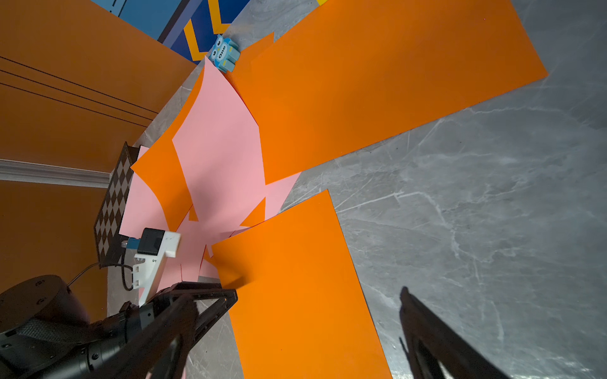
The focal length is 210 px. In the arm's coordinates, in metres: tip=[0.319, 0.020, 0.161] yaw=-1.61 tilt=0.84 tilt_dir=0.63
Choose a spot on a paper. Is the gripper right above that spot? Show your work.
Paper: at (302, 322)
Going straight down, the gripper lands at: (384, 259)
Error right in the image ≈ -0.102 m
Error up in the image ≈ -0.081 m
Image right, in the arm's axes = (cos(yaw), sin(yaw)) = (cos(-1.61), sin(-1.61)) = (-0.039, -0.999)
Image up, in the arm's axes = (-sin(yaw), cos(yaw)) = (0.999, -0.039)
Move = error right × image right + error up × image up = -0.102 × (-0.039, -0.999) + (-0.081) × (0.999, -0.039) = (-0.077, 0.105) m
New position = tip + move = (0.319, 0.020) + (-0.077, 0.105) = (0.242, 0.125) m
Length of the move = √((-0.077)² + 0.105²) = 0.130 m
Lined up (within 0.02 m)? 0.130 ≥ 0.02, so no
